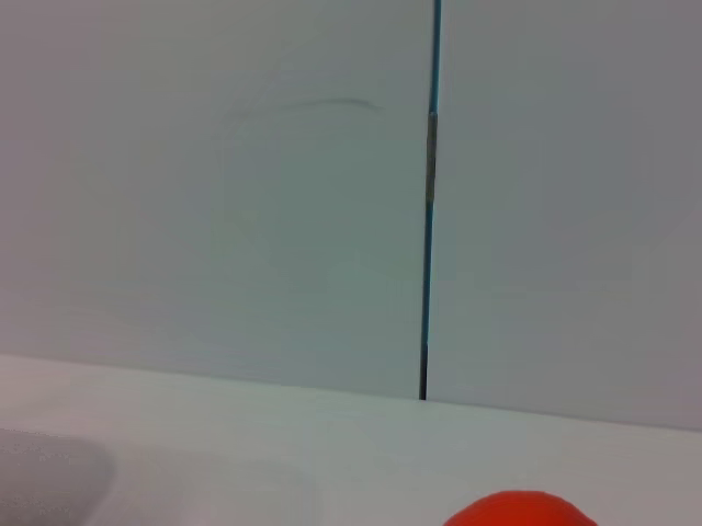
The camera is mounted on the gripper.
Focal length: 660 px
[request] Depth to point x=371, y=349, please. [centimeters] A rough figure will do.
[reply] 53 cm
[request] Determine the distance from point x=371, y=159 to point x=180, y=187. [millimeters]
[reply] 154 mm
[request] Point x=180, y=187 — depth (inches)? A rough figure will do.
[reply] 20 in
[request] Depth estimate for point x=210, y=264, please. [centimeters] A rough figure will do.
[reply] 54 cm
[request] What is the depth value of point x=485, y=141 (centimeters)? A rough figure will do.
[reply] 45 cm
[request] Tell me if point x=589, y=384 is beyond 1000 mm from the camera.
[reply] no
